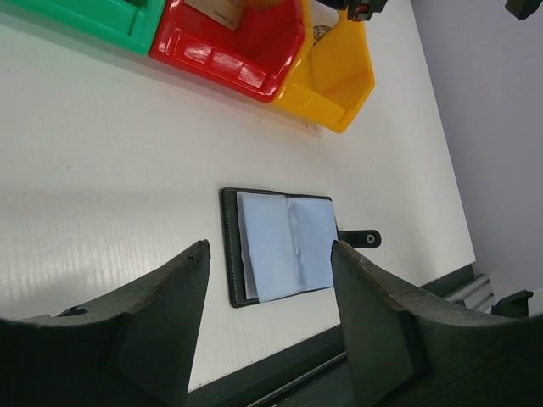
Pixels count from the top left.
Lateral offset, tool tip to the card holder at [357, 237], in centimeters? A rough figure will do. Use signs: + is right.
10
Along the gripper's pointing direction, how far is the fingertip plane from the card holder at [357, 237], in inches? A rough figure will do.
5
